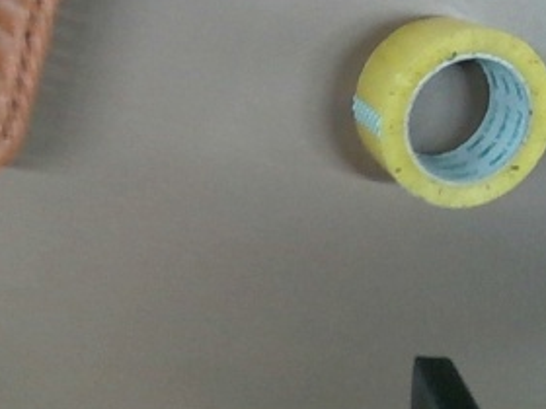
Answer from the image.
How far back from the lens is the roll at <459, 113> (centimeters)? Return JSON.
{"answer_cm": 49.6}
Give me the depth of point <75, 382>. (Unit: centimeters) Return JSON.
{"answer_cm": 51.1}
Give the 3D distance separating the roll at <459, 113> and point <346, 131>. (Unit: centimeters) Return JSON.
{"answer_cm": 7.7}
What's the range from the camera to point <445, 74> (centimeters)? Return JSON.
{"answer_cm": 48.4}
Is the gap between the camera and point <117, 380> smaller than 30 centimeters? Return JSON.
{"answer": false}
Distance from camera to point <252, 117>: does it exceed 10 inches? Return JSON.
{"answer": true}
